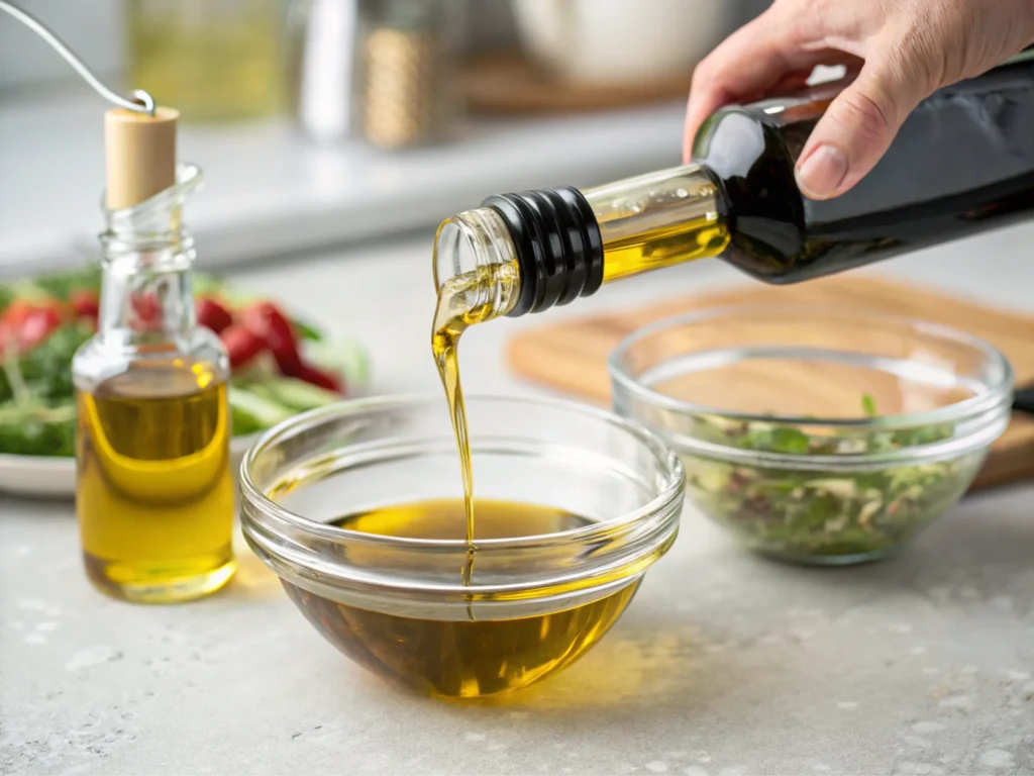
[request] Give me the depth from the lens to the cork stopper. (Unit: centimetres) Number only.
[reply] 69.2
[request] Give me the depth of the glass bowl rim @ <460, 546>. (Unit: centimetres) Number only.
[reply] 62.7
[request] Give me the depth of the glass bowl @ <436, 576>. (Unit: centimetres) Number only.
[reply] 63.1
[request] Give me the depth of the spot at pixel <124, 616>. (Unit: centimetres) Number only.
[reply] 72.0
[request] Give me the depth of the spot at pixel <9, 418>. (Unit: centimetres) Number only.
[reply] 80.6
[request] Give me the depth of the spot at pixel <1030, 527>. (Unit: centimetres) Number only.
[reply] 80.5
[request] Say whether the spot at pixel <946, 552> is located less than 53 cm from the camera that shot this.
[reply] No
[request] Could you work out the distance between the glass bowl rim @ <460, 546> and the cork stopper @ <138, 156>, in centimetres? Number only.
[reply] 16.9
